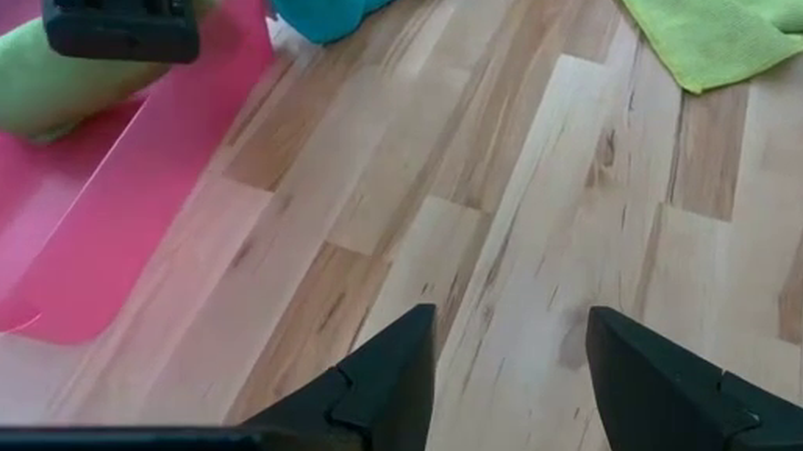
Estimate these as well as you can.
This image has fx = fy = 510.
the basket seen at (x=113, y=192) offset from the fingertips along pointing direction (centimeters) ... 13.8
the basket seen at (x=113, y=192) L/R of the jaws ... left
